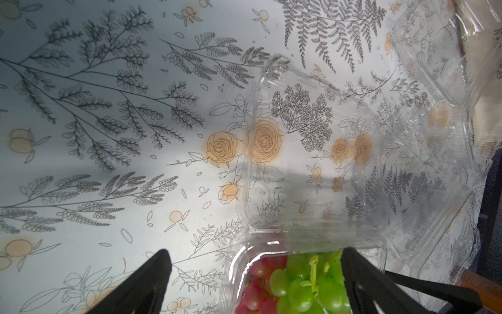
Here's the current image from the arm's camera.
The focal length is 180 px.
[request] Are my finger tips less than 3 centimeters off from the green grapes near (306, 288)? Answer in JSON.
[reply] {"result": false}
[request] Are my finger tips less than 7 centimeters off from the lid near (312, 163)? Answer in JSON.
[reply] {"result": false}
